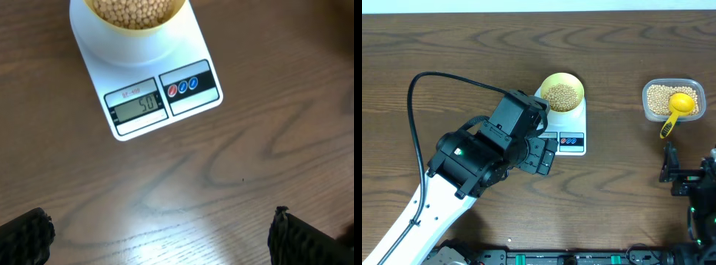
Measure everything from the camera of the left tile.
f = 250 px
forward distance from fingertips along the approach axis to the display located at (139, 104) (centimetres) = 23.0
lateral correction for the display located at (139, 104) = left
